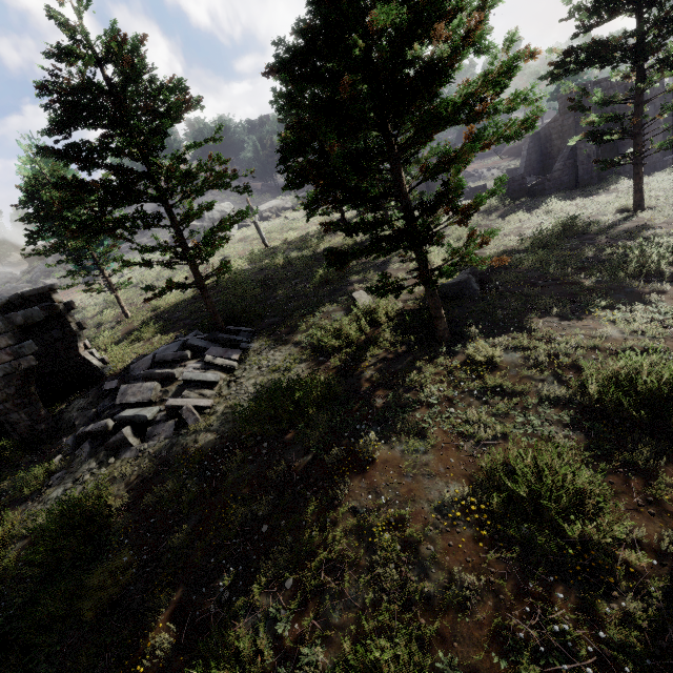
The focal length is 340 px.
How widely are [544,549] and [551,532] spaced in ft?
1.03

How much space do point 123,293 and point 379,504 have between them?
1113 inches

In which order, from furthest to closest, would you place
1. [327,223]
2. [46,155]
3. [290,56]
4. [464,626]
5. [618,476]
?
[46,155], [327,223], [290,56], [618,476], [464,626]

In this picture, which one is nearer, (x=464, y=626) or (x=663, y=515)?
(x=464, y=626)

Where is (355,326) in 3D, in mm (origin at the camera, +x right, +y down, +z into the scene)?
(635, -326, 10992)

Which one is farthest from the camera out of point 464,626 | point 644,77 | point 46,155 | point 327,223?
point 644,77

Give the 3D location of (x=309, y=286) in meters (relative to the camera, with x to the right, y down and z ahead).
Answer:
(-1.31, -2.44, 16.44)

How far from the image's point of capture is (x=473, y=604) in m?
4.04

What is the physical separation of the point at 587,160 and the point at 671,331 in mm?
20387

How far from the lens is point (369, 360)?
368 inches

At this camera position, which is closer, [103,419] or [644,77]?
[103,419]

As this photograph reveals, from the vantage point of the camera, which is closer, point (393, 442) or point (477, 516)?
point (477, 516)

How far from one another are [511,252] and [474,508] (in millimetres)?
12418

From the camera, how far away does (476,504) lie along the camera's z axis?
5.12 m

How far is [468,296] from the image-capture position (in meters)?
11.2

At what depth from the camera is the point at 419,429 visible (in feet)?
21.4

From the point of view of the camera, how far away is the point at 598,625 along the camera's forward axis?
144 inches

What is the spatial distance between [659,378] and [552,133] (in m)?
33.1

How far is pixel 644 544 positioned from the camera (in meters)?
4.24

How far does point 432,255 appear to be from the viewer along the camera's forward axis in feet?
52.6

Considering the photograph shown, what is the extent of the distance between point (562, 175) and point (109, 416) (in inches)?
1119

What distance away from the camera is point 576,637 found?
3588 millimetres

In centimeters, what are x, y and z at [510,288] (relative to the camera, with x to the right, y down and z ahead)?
(596, -164, 1152)
